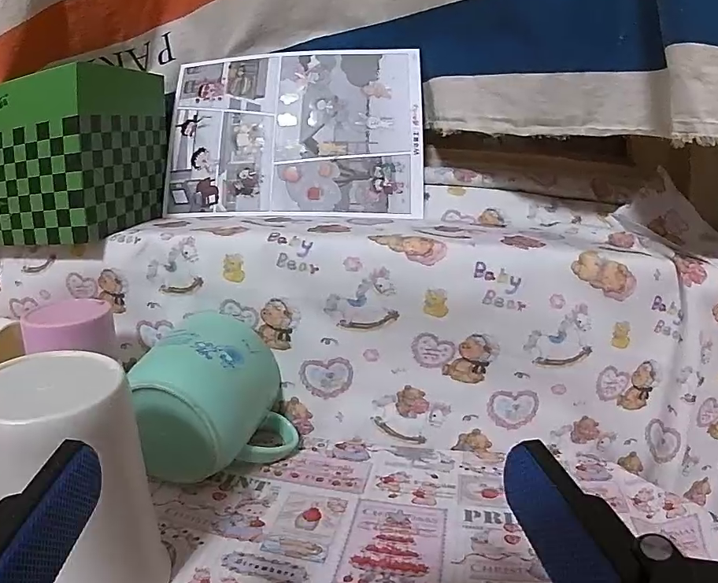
Quick check: how far is point column 75, row 0 from point column 290, row 556 (cm)? Leave out the unit.
48.6
farther from camera: point column 75, row 0 or point column 635, row 6?
point column 75, row 0
Tell me how far into the scene point column 590, row 215 sits, measured from the camera. (in cm) Leave out the unit.
37.6
Depth reading at point column 37, row 60 (cm)? Leave out the unit.
35.7
At what distance from the camera does point column 4, row 511 appear (cm)? Leave out the unit.
6.5
